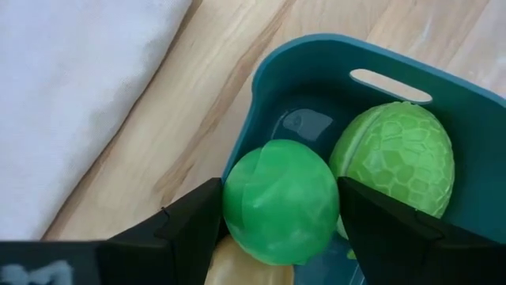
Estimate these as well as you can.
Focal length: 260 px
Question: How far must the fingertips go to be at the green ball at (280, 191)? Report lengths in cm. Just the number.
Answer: 3.0

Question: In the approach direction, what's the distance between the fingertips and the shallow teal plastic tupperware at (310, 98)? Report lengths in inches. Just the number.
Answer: 1.4

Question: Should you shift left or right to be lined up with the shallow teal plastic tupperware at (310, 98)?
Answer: right

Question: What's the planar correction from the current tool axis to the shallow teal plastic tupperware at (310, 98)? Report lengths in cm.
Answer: 1.9 right; 3.1 up

